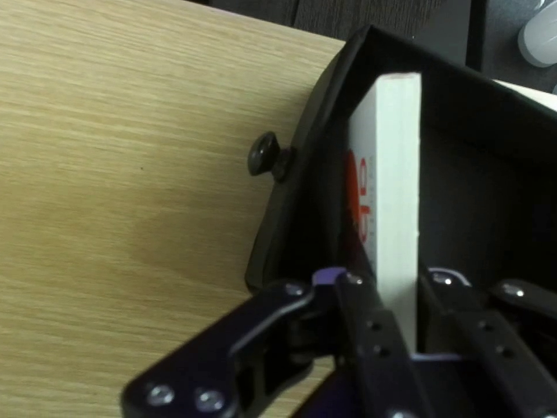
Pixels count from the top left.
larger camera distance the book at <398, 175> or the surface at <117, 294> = surface at <117, 294>
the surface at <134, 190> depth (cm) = 23.5
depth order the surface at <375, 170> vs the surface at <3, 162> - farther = surface at <3, 162>
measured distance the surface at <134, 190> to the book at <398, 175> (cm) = 15.7
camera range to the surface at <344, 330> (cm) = 10.2
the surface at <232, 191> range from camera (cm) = 24.4
